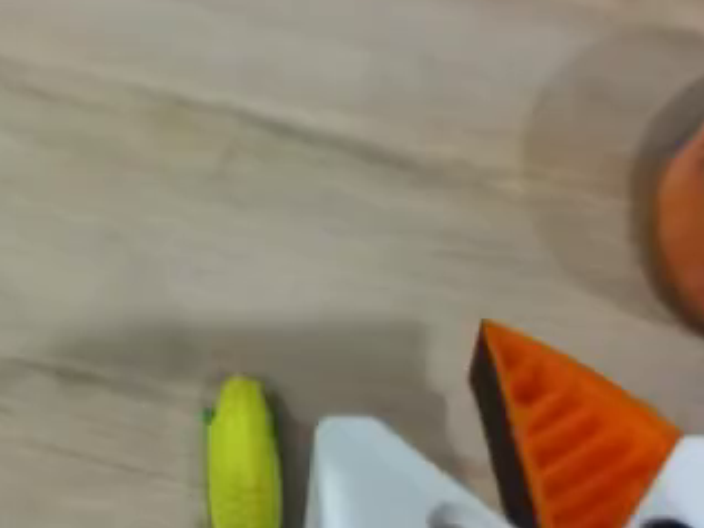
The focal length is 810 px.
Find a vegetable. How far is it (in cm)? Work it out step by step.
Pixel: (246, 475)
Endpoints: (205, 483), (283, 481)
Span in pixels = √((283 - 205)² + (483 - 481)²) = 78 px
Actual span ≈ 3.4 cm
Depth = focal length · actual span / span in pixels = 810 · 3.4 / 78 = 35.3 cm
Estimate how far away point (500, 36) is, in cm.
42.0
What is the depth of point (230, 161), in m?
0.403
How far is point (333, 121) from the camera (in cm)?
40.8
